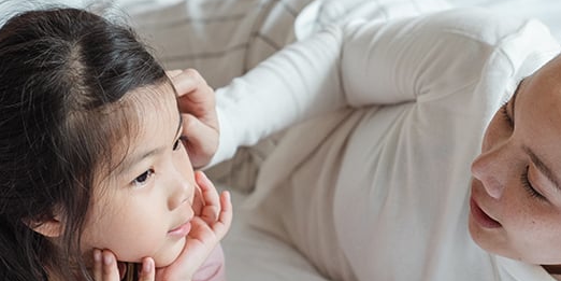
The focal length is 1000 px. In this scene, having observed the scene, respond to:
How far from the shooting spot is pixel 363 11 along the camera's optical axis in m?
1.34

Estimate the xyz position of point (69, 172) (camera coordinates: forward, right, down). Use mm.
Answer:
(794, -166, 26)

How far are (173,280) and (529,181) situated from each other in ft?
1.04

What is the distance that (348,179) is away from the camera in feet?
3.77

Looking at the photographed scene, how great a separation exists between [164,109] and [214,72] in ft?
1.88

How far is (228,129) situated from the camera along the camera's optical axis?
1.10 m

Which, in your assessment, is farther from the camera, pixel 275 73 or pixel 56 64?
pixel 275 73

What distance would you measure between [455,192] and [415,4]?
45 centimetres

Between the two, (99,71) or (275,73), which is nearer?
(99,71)

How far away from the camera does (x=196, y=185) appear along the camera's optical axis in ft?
3.08

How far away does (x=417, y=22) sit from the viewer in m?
1.13

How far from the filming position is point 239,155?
53.7 inches

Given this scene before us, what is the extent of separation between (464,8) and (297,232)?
349 mm

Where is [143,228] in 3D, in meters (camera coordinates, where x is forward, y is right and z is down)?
(0.83, -0.11, 0.07)

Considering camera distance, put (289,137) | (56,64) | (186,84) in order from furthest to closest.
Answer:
(289,137)
(186,84)
(56,64)

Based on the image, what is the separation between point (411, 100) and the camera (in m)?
1.13

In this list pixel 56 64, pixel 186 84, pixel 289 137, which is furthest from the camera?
pixel 289 137

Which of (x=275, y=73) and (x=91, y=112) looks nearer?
(x=91, y=112)

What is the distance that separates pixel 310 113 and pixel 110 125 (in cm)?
44

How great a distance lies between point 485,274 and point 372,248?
14 centimetres

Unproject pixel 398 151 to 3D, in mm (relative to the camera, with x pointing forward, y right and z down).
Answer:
(1081, 128, 12)

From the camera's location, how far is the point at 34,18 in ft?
2.73

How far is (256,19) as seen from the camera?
1375 mm
